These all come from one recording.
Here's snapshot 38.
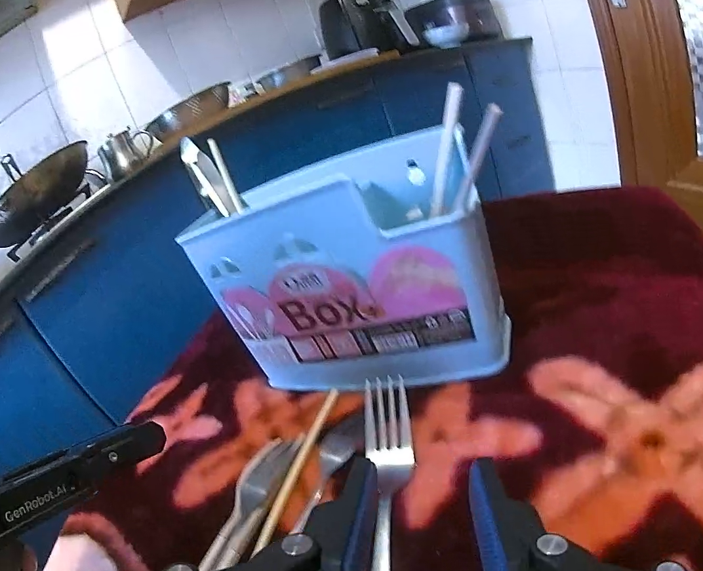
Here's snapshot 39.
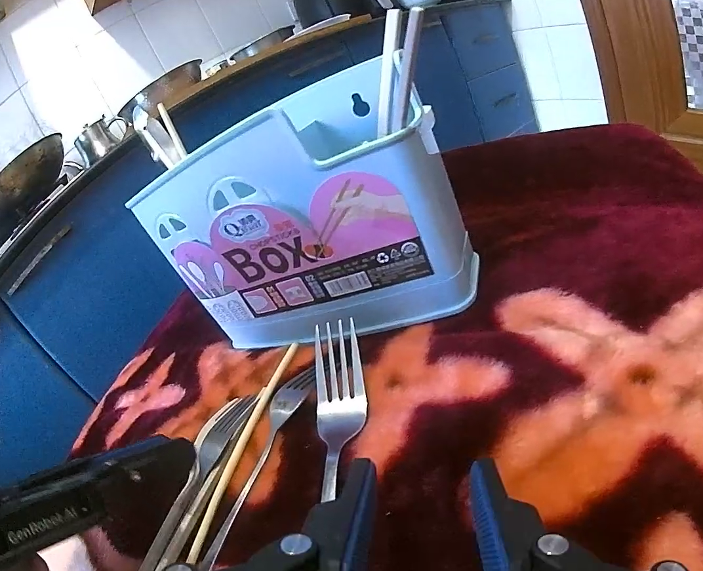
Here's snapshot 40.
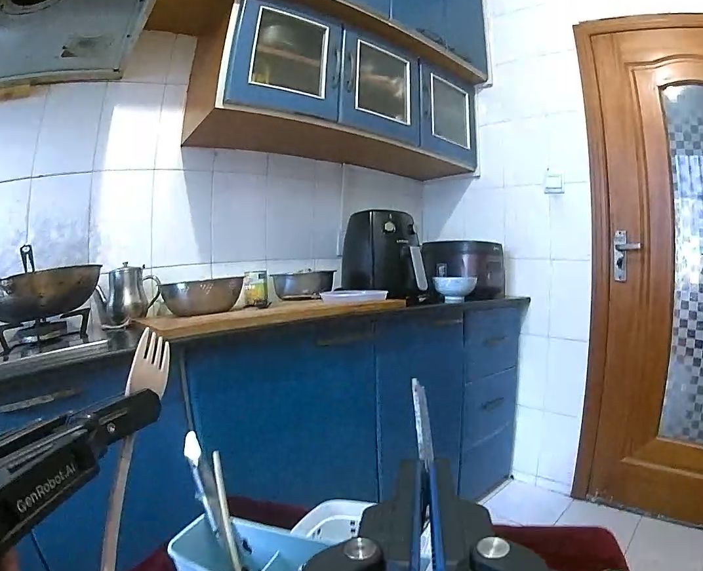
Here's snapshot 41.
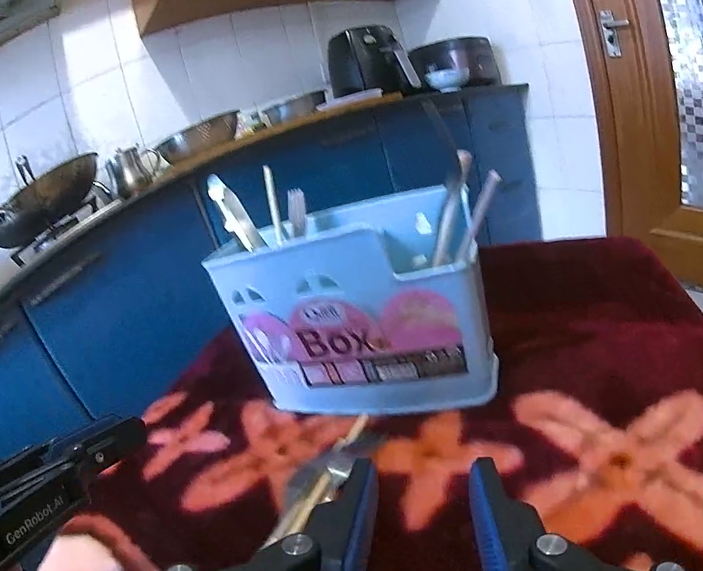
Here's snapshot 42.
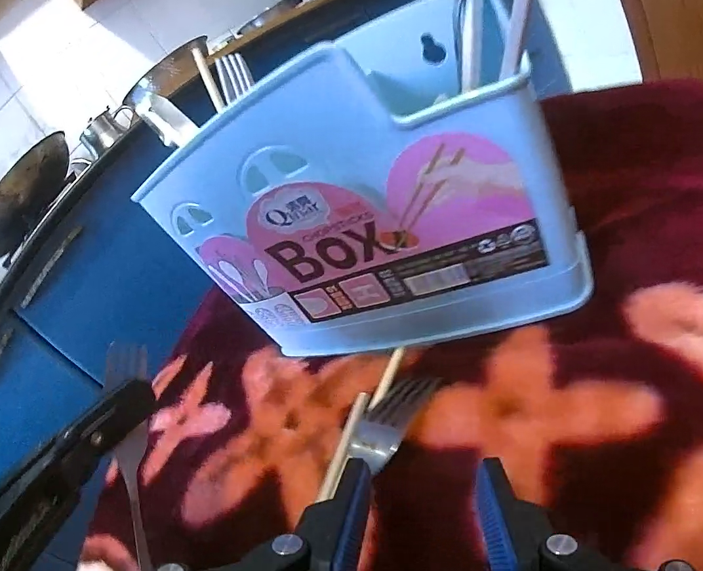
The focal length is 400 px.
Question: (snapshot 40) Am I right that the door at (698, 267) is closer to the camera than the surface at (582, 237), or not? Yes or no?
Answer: Yes.

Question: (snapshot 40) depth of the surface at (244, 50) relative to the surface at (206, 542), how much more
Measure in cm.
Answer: Estimated 68.7 centimetres.

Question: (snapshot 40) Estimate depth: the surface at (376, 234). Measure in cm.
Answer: 126.0 centimetres or so.

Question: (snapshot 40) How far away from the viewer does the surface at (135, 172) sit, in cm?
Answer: The camera is 106.7 centimetres from the surface at (135, 172).

